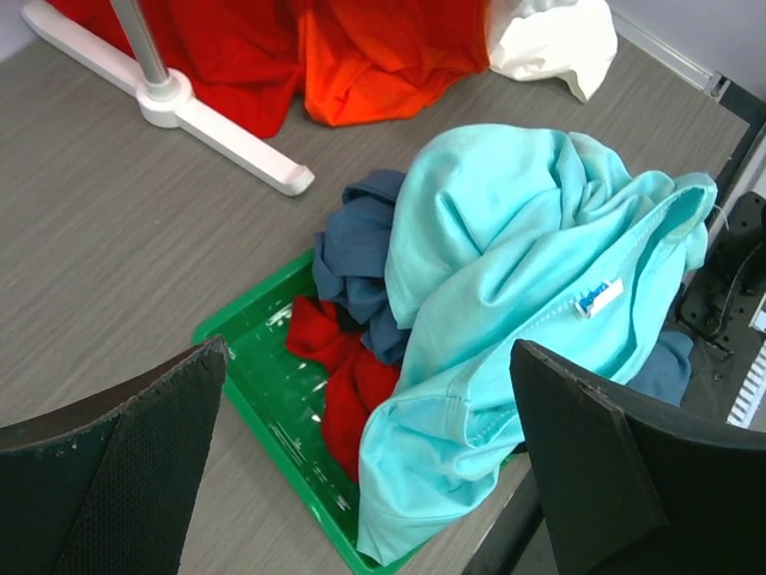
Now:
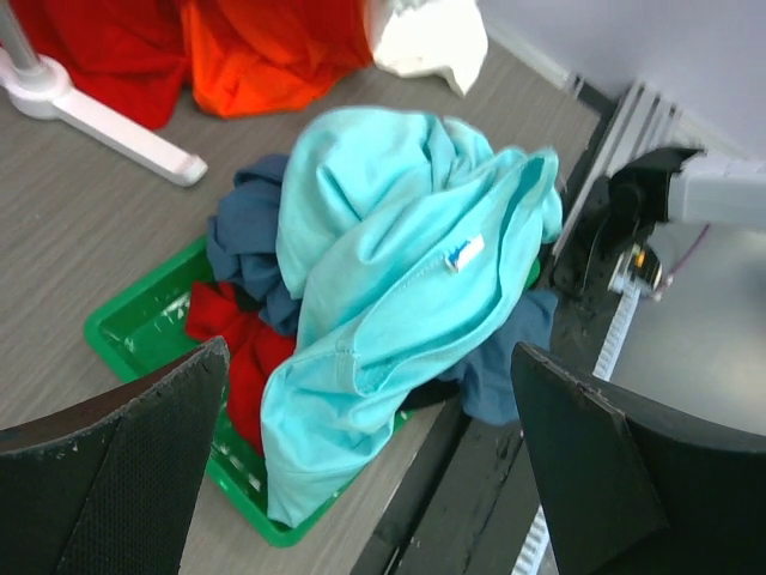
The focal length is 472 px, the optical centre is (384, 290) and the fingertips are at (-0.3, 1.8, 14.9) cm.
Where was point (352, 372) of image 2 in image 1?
[464, 422]
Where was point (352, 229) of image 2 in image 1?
[471, 263]
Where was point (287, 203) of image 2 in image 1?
[400, 227]
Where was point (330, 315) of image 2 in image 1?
[442, 354]
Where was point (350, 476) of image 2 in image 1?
[448, 524]
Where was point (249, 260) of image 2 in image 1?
[355, 283]
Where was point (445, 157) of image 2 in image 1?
[577, 182]
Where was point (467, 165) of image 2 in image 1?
[602, 192]
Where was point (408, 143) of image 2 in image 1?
[535, 165]
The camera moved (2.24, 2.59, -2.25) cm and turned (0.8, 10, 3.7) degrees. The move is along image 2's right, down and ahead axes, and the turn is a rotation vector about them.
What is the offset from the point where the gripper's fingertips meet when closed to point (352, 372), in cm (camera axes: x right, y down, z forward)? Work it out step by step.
In image 1: (464, 422)
Lens distortion: small
With the camera's turn undone = (464, 422) rotated by (-0.8, -10, -3.7) degrees = (389, 424)
Shift in y = 424 - 372 = 52 px
Pixels from centre = 424 - 290 = 134 px
Depth = (focal length * move down - pixels from centre * move ahead) / shift = (472 * 2.59 - 134 * (-2.25)) / 52 = (1222.48 - (-301.5)) / 52 = 1523.98 / 52 = 29.3 cm
Right of the camera = (x - centre x) * depth / focal length = (352 - 384) * 29.3 / 472 = -2.0 cm
Down from the camera = (y - centre y) * depth / focal length = (372 - 290) * 29.3 / 472 = 5.1 cm
From the fingertips = (right, down, depth) - fingertips = (-2.0, 5.1, 29.3) - (-0.3, 1.8, 14.9) = (-1.7, 3.3, 14.4) cm
Between the fingers? no
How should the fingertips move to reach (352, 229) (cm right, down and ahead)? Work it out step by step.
In image 1: (471, 263)
Lens distortion: small
With the camera's turn undone = (471, 263) rotated by (-0.8, -10, -3.7) degrees = (386, 267)
Shift in y = 267 - 229 = 38 px
Pixels from centre = 267 - 290 = -23 px
Depth = (focal length * move down - pixels from centre * move ahead) / shift = (472 * 2.59 - (-23) * (-2.25)) / 38 = (1222.48 - 51.75) / 38 = 1170.73 / 38 = 30.8 cm
Right of the camera = (x - centre x) * depth / focal length = (352 - 384) * 30.8 / 472 = -2.1 cm
Down from the camera = (y - centre y) * depth / focal length = (229 - 290) * 30.8 / 472 = -4.0 cm
From the fingertips = (right, down, depth) - fingertips = (-2.1, -4.0, 30.8) - (-0.3, 1.8, 14.9) = (-1.8, -5.8, 15.9) cm
Between the fingers? no
